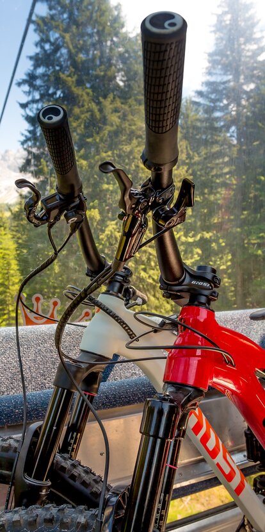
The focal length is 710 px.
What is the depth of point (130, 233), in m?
0.620
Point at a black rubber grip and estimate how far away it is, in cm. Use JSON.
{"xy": [162, 87], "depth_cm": 53.4}
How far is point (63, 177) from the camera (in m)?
0.667
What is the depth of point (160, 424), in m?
0.657
